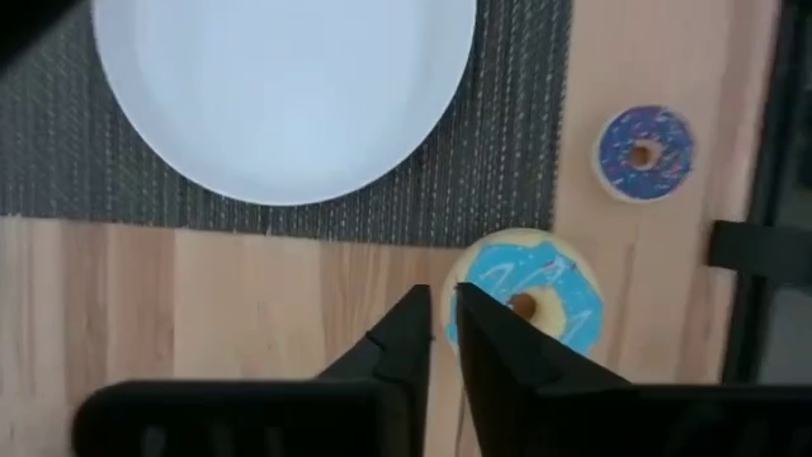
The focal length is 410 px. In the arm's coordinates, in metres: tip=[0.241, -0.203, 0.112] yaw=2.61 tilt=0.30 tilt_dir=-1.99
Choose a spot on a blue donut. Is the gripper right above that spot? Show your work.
Blue donut: pixel (527, 302)
Going straight down, the gripper lands at: (435, 256)
Offset right in the picture ≈ 0.046 m
Offset up in the picture ≈ -0.022 m
Picture right, in the arm's axes = (cos(yaw), sin(yaw)) = (cos(2.61), sin(2.61)) = (-0.862, 0.507)
Picture up, in the arm's axes = (-sin(yaw), cos(yaw)) = (-0.507, -0.862)
Move = offset right * picture right + offset up * picture up = 0.046 * (-0.862, 0.507) + (-0.022) * (-0.507, -0.862) = (-0.028, 0.042) m
Target = tip + move = (0.241, -0.203) + (-0.028, 0.042) = (0.213, -0.161) m
Length of the move = sqrt((-0.028)^2 + 0.042^2) = 0.050 m
Lined up (within 0.02 m)? 0.050 >= 0.02, so no
